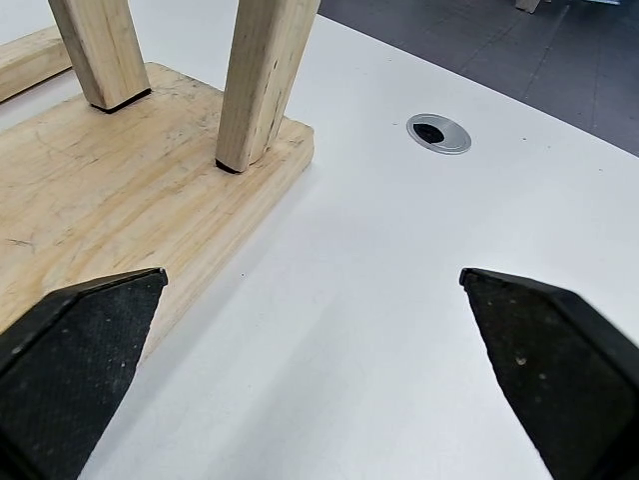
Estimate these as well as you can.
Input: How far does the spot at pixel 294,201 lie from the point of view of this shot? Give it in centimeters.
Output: The spot at pixel 294,201 sits about 19.7 centimeters away.
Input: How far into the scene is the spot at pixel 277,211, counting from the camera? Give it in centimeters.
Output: It's roughly 19.1 centimeters from the lens.
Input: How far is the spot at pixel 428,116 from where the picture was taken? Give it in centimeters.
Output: 27.8 centimeters.
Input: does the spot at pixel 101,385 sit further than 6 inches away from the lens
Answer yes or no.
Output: No
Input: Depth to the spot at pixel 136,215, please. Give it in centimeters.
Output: 14.7 centimeters or so.
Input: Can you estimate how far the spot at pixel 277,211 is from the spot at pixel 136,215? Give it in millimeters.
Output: approx 77 millimeters
